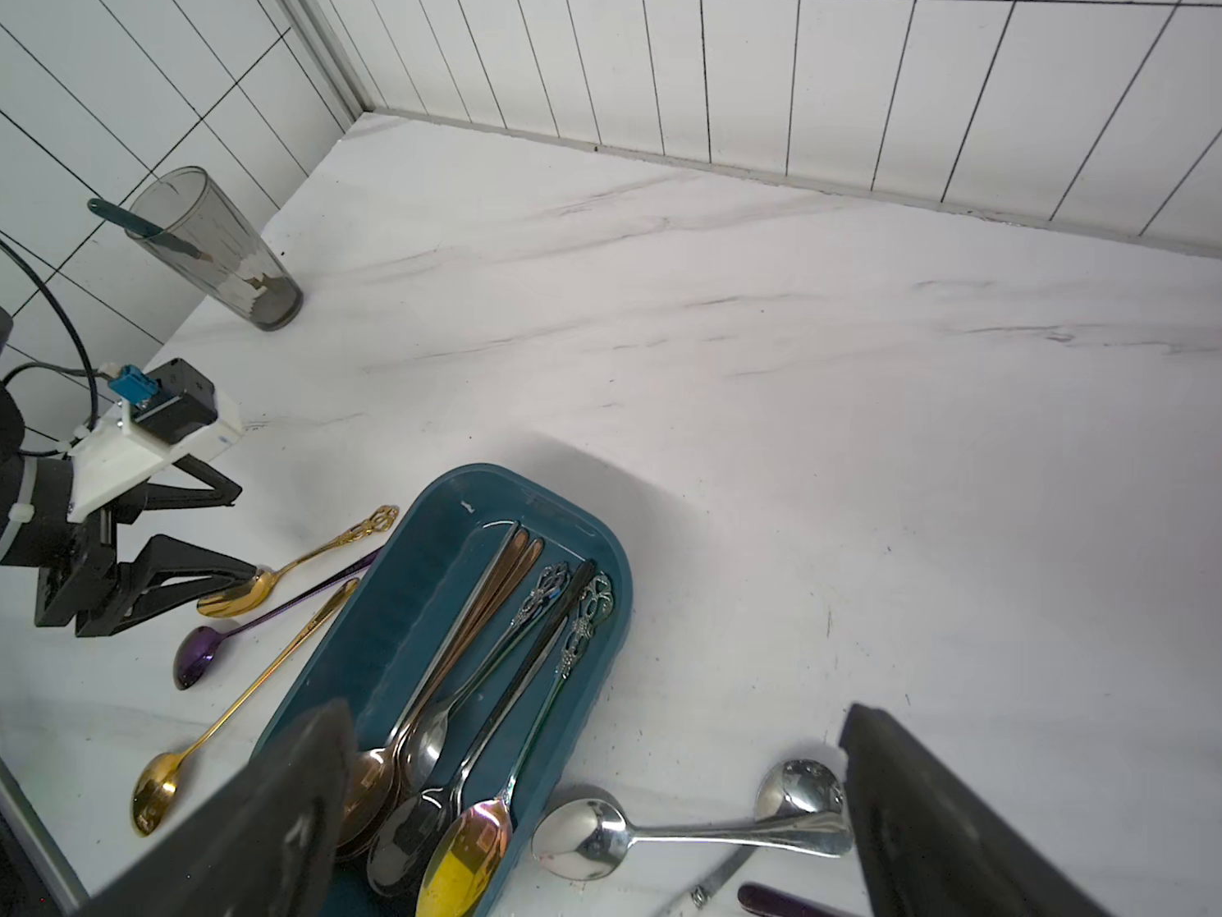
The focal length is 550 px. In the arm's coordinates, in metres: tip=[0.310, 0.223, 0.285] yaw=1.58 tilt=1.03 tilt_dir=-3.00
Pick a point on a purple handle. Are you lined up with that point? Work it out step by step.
Purple handle: at (329, 580)
Going straight down, the gripper lands at: (697, 773)
Gap right in the image ≈ -0.273 m
Gap up in the image ≈ 0.121 m
Image right, in the arm's axes = (cos(yaw), sin(yaw)) = (cos(1.58), sin(1.58)) = (-0.009, 1.000)
Image up, in the arm's axes = (-sin(yaw), cos(yaw)) = (-1.000, -0.009)
Move = gap right × image right + gap up × image up = -0.273 × (-0.009, 1.000) + 0.121 × (-1.000, -0.009) = (-0.119, -0.274) m
Goal = tip + move = (0.310, 0.223) + (-0.119, -0.274) = (0.191, -0.051) m
Distance to move = √((-0.119)² + (-0.274)²) = 0.299 m
Lined up (within 0.02 m)? 0.299 ≥ 0.02, so no
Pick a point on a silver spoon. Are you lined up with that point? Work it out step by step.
Silver spoon: at (586, 836)
Going straight down, the gripper lands at: (697, 773)
Gap right in the image ≈ -0.061 m
Gap up in the image ≈ -0.028 m
Image right, in the arm's axes = (cos(yaw), sin(yaw)) = (cos(1.58), sin(1.58)) = (-0.009, 1.000)
Image up, in the arm's axes = (-sin(yaw), cos(yaw)) = (-1.000, -0.009)
Move = gap right × image right + gap up × image up = -0.061 × (-0.009, 1.000) + (-0.028) × (-1.000, -0.009) = (0.029, -0.061) m
Goal = tip + move = (0.310, 0.223) + (0.029, -0.061) = (0.339, 0.162) m
Distance to move = √(0.029² + (-0.061)²) = 0.068 m
Lined up (within 0.02 m)? 0.068 ≥ 0.02, so no
